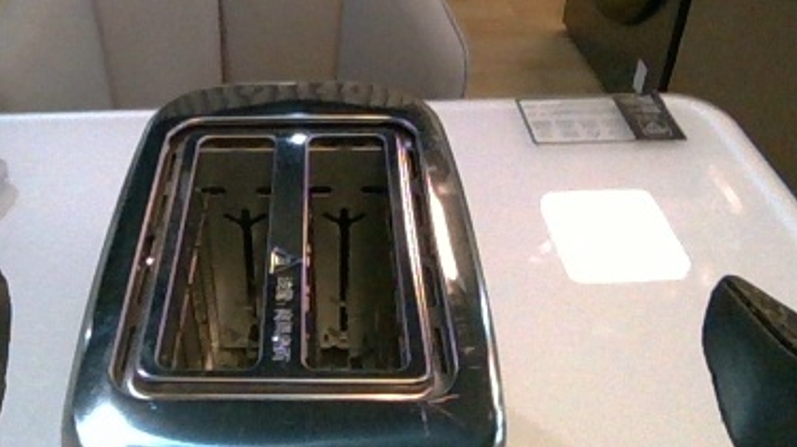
1. I need to point straight at the toaster at 285,356. How much left/right, how much up/down, in cm? Answer in JSON. Use signs: + is right and down.
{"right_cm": -0.9, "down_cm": 15.4}
2. Give the along-axis distance from the fingertip plane to the toaster at 285,356. Report lengths in cm. Answer in JSON.
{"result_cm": 13.8}
